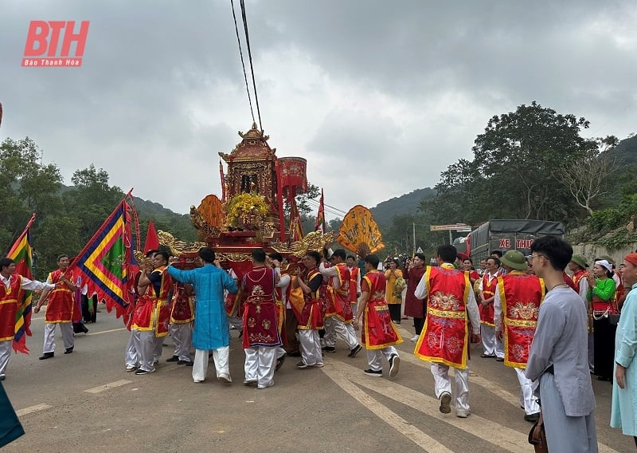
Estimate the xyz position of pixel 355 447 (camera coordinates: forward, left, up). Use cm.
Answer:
(362, -31, -183)

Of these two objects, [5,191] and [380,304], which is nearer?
[380,304]

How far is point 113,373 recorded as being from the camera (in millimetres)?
6219

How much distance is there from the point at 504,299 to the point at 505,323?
0.27 metres

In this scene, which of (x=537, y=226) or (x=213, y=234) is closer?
(x=213, y=234)

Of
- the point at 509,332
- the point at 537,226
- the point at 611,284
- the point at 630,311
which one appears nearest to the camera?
the point at 630,311

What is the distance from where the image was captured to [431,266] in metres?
4.65

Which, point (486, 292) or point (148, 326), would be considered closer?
point (148, 326)

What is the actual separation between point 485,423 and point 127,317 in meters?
6.08

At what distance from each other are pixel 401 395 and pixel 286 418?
149 centimetres

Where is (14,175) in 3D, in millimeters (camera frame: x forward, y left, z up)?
(24234, 16874, 2809)

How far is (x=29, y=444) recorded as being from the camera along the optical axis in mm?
3738

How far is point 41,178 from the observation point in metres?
25.3

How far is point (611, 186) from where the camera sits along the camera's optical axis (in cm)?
2911

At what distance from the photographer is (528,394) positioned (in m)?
4.34

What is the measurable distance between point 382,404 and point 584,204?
27.2m

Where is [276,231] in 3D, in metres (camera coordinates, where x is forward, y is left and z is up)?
(8.66, 0.83, -0.10)

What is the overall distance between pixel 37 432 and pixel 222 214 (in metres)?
5.46

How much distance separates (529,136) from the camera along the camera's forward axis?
101ft

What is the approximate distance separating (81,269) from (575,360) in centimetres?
687

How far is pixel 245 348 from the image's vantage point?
5676mm

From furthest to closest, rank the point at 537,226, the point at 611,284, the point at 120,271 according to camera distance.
the point at 537,226 > the point at 120,271 > the point at 611,284

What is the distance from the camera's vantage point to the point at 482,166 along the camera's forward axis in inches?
1308
